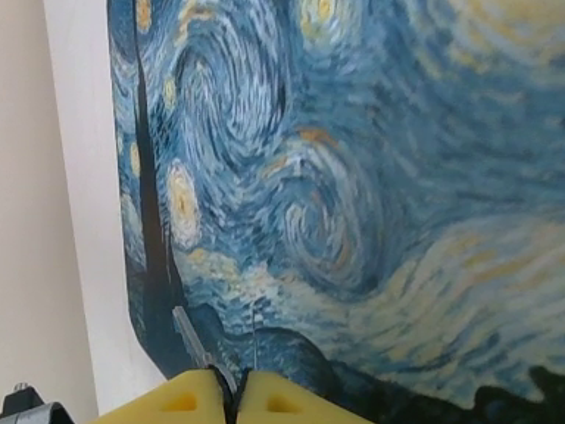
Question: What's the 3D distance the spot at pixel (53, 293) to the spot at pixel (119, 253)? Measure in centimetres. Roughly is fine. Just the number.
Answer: 30

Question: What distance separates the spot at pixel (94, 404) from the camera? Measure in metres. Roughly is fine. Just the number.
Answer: 0.77

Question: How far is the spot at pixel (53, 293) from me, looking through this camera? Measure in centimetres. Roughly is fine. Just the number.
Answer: 75

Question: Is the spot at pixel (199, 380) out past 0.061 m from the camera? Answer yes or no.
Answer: yes

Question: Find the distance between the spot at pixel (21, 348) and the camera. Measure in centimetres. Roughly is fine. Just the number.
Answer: 73

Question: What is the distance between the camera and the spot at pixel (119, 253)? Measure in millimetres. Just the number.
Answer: 508

